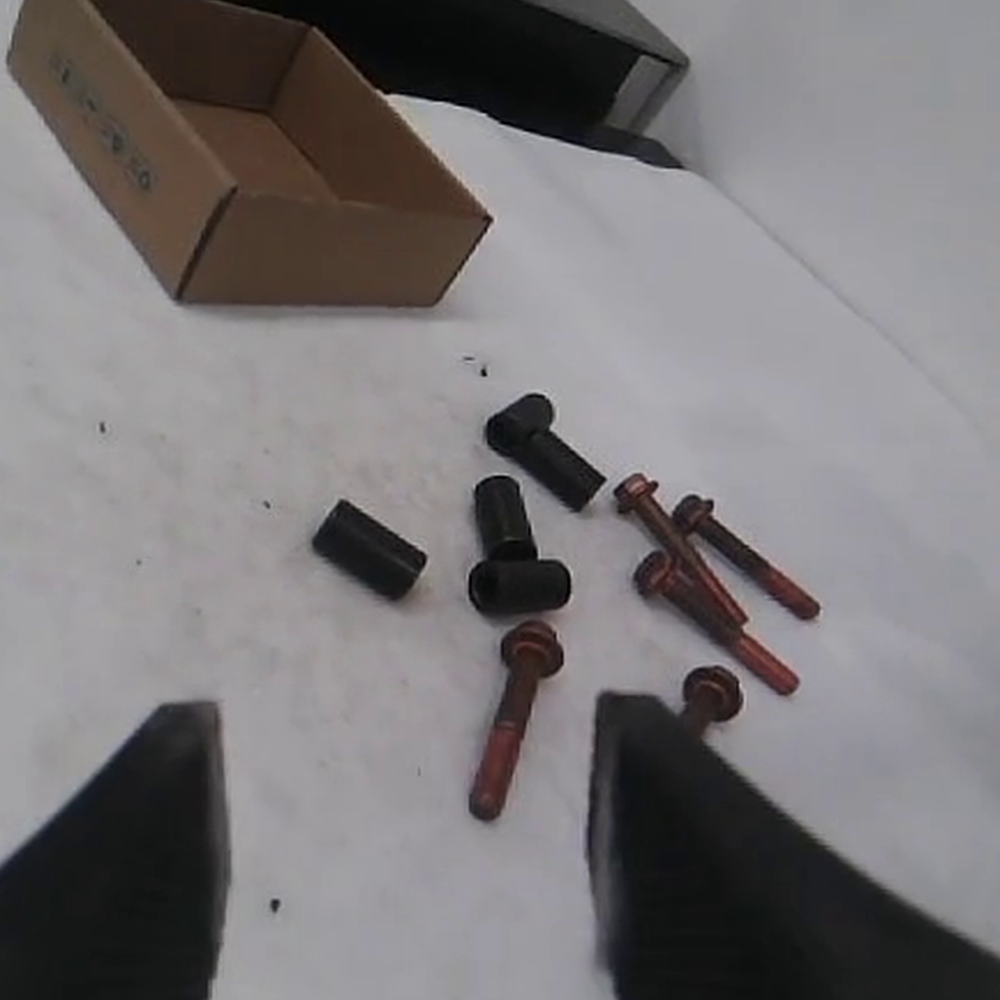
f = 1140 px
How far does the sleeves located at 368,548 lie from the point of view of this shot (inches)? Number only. 13.6
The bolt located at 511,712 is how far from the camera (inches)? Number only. 13.0
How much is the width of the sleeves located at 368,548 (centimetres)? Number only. 1.8
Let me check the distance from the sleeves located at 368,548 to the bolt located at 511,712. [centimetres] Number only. 6.4
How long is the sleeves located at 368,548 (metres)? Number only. 0.033
